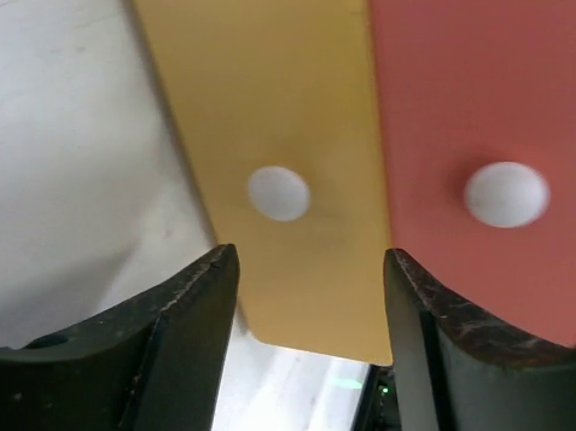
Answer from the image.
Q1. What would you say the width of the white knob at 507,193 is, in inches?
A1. Approximately 0.9 inches.

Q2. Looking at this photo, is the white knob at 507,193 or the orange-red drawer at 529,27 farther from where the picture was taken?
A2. The white knob.

